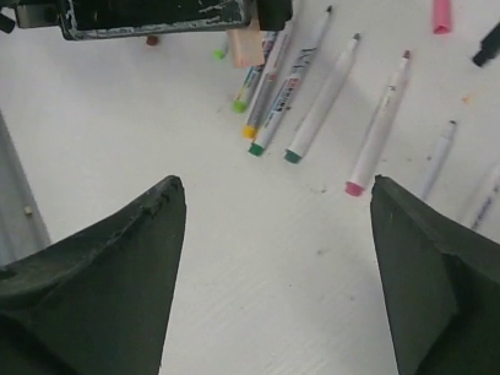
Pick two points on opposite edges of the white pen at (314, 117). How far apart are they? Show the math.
True size ~ 11.2 cm
Edges: (290, 162), (359, 35)
Apparent size = sqrt((359 - 290)**2 + (162 - 35)**2) = 145 px
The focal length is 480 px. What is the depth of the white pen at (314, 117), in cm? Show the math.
Distance from the camera = focal length * true size / apparent size = 480 * 11.2 / 145 = 37.1 cm
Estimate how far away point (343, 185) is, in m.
0.335
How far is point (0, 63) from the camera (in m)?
0.524
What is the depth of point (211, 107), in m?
0.398
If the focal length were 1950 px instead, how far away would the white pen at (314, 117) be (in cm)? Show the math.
Distance from the camera = focal length * true size / apparent size = 1950 * 11.2 / 145 = 150.6 cm
